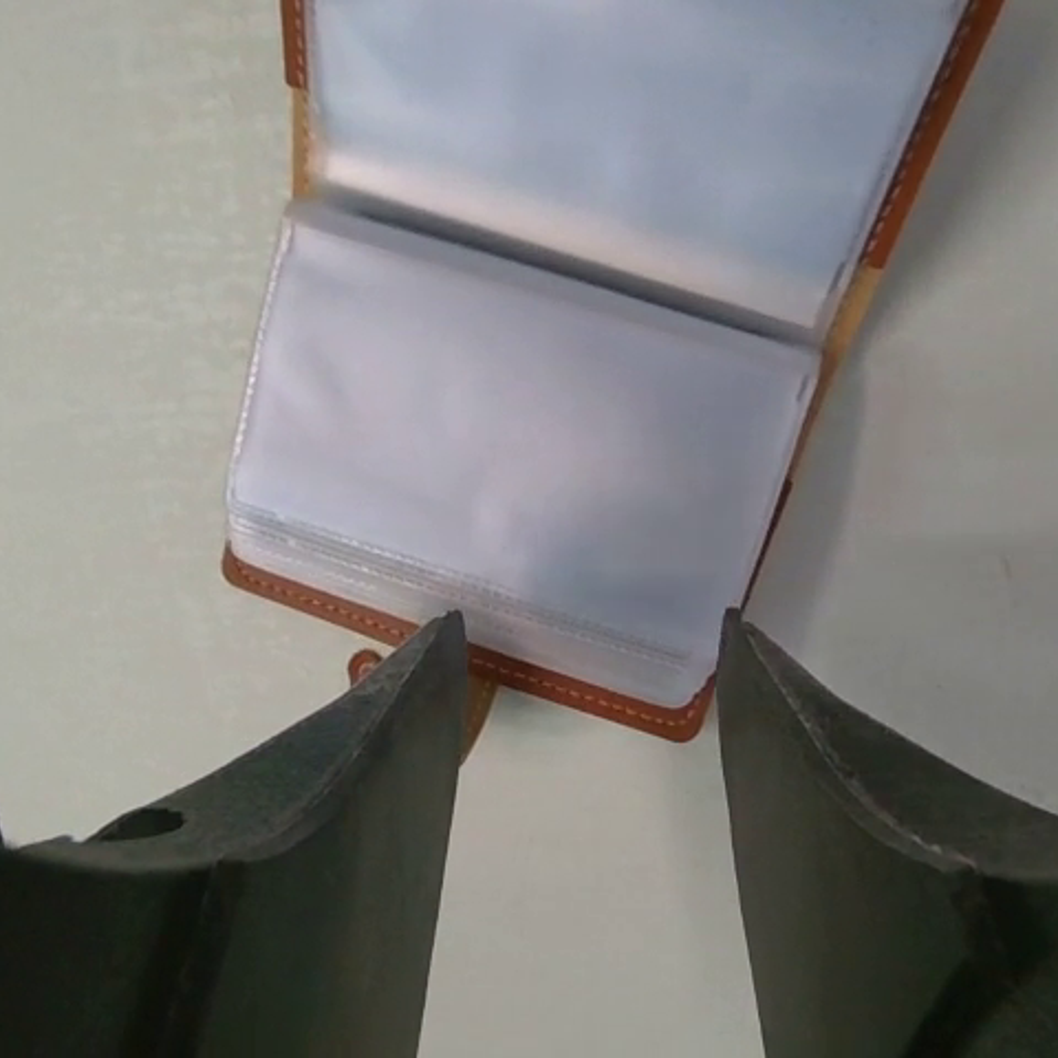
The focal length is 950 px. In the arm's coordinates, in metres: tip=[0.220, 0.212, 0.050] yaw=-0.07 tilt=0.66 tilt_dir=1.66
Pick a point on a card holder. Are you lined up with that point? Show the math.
Card holder: pixel (567, 298)
Going straight down, the gripper lands at: (603, 596)
Gap right in the image ≈ -0.006 m
Gap up in the image ≈ 0.052 m
Image right, in the arm's axes = (cos(yaw), sin(yaw)) = (cos(-0.07), sin(-0.07)) = (0.998, -0.070)
Image up, in the arm's axes = (-sin(yaw), cos(yaw)) = (0.070, 0.998)
Move = gap right · image right + gap up · image up = -0.006 · (0.998, -0.070) + 0.052 · (0.070, 0.998) = (-0.002, 0.052) m
Target = tip + move = (0.220, 0.212) + (-0.002, 0.052) = (0.218, 0.264) m
Length of the move = √((-0.002)² + 0.052²) = 0.052 m
Lined up (within 0.02 m)? 0.052 ≥ 0.02, so no
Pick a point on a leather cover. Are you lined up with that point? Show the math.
Leather cover: pixel (547, 684)
Going straight down, the gripper lands at: (603, 596)
Gap right in the image ≈ -0.012 m
Gap up in the image ≈ -0.021 m
Image right, in the arm's axes = (cos(yaw), sin(yaw)) = (cos(-0.07), sin(-0.07)) = (0.998, -0.070)
Image up, in the arm's axes = (-sin(yaw), cos(yaw)) = (0.070, 0.998)
Move = gap right · image right + gap up · image up = -0.012 · (0.998, -0.070) + (-0.021) · (0.070, 0.998) = (-0.013, -0.020) m
Target = tip + move = (0.220, 0.212) + (-0.013, -0.020) = (0.207, 0.192) m
Length of the move = √((-0.013)² + (-0.020)²) = 0.024 m
Lined up (within 0.02 m)? 0.024 ≥ 0.02, so no
